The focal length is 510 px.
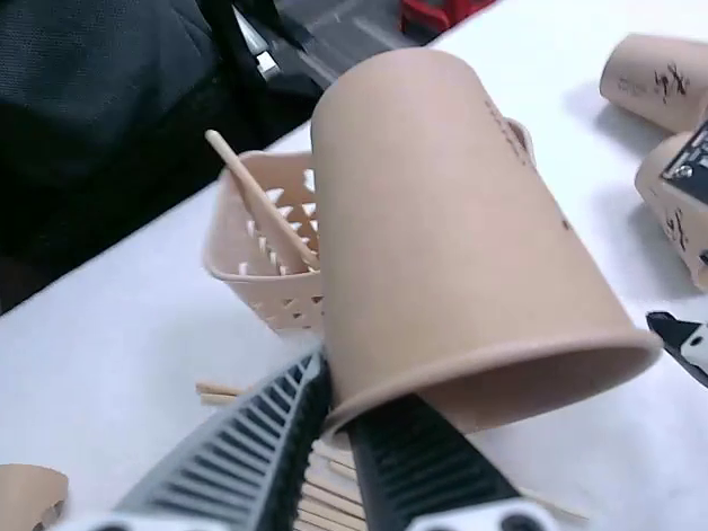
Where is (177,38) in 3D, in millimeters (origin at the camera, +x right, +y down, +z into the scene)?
(-227, -291, 660)

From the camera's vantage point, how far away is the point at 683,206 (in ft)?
0.965

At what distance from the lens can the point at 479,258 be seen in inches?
3.93

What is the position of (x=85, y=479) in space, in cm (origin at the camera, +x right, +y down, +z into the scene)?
(-18.9, 15.0, 35.9)

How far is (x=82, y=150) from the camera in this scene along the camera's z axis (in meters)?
0.661

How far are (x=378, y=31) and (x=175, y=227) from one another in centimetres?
155.7

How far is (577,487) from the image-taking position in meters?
0.281

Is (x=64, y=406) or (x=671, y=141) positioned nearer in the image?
(x=671, y=141)

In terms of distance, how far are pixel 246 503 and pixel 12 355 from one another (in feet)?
1.478

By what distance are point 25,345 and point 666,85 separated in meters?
0.540

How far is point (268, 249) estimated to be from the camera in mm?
280

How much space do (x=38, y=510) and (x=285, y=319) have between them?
0.203 metres

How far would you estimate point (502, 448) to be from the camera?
11.85 inches

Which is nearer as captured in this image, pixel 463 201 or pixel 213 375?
pixel 463 201

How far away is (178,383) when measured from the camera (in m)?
0.380

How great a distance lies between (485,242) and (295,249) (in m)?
0.184

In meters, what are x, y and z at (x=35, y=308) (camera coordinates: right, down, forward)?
(-0.286, 0.038, 0.460)

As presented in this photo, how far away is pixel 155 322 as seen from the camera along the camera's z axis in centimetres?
41.7

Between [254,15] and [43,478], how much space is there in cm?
208.2

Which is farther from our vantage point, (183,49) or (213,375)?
(183,49)

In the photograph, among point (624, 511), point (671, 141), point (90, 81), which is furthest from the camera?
point (90, 81)

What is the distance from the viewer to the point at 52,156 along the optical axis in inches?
25.50

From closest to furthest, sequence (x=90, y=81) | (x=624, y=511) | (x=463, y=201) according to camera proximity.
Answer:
(x=463, y=201) < (x=624, y=511) < (x=90, y=81)
